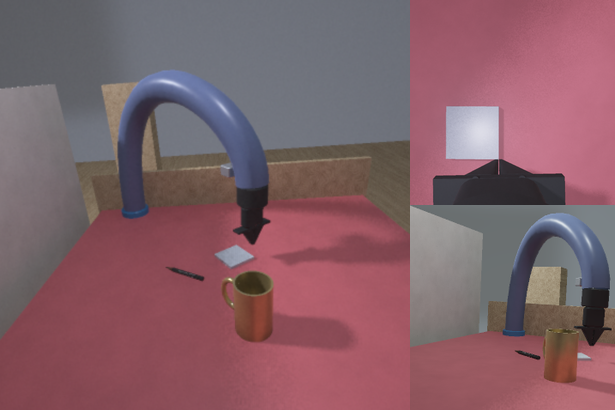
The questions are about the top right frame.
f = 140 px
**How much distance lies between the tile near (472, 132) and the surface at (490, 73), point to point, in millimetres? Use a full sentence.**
From the tile near (472, 132) to the surface at (490, 73) it is 82 millimetres.

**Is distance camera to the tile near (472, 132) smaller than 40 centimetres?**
Yes.

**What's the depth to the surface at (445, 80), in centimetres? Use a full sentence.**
The range from the camera to the surface at (445, 80) is 18.5 centimetres.

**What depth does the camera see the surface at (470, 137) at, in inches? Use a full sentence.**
The distance between the lens and the surface at (470, 137) is 7.1 inches.

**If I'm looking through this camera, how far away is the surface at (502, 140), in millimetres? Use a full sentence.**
From where the picture was taken, the surface at (502, 140) is about 192 millimetres away.

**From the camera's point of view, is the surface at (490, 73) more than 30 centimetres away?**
No.

